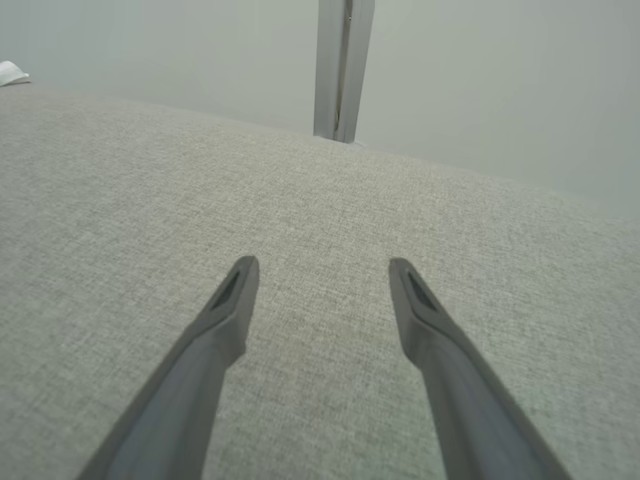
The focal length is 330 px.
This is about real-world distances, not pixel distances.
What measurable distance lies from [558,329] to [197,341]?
140 mm

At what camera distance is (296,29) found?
0.490 metres

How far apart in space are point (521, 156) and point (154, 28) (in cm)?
64.8

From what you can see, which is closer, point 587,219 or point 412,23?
point 587,219

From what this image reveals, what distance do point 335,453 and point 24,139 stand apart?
284 millimetres

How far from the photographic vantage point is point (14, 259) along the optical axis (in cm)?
13.6

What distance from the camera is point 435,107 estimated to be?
503mm

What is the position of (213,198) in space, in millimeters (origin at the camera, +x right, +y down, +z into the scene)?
(-59, -23, 180)

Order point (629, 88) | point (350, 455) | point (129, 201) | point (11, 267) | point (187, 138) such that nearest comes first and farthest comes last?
point (350, 455) → point (11, 267) → point (129, 201) → point (187, 138) → point (629, 88)

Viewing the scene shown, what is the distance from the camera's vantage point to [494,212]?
0.661 feet

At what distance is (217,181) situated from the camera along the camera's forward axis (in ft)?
0.644

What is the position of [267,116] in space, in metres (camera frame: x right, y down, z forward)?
(-0.097, -0.225, 0.592)

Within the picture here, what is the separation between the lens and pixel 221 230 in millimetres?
161

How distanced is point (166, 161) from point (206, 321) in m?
0.165

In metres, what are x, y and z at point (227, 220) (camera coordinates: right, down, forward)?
(-0.048, -0.010, 0.167)

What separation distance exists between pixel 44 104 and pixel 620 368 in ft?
1.417

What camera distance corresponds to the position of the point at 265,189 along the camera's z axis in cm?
19.4

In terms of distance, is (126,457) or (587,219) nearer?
(126,457)

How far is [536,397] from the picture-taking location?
11.1 cm

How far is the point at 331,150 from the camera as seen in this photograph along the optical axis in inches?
10.13

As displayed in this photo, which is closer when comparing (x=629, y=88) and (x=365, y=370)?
(x=365, y=370)

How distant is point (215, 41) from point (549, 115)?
0.527m

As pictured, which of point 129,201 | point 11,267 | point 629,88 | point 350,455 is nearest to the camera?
point 350,455
